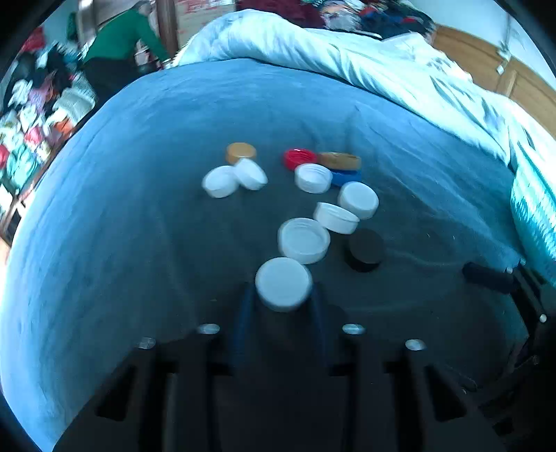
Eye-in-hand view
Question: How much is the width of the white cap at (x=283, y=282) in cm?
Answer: 3.2 centimetres.

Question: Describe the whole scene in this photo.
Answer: A group of small round caps, mostly white with a few in other colours, lies on a blue cloth-covered surface. Dark gripper parts show at the bottom and right edges of the view. In the background there is a bunched-up light blue cloth, and piles of what look like clothes or fabric are farther back.

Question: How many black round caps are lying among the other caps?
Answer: Just one

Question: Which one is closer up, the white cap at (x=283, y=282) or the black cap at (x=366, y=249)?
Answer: The white cap.

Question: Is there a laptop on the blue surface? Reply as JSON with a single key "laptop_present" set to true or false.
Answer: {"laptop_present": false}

